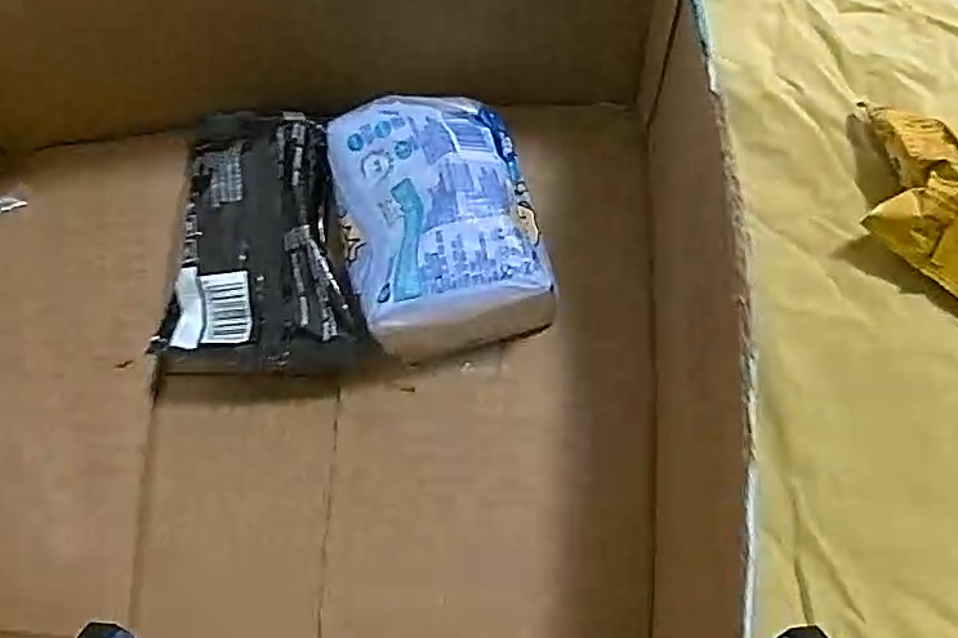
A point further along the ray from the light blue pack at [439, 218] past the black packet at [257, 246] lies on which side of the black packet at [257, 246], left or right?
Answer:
left
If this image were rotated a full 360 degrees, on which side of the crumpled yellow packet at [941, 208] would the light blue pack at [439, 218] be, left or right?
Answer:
left
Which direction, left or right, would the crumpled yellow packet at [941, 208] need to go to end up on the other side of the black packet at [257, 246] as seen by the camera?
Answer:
left
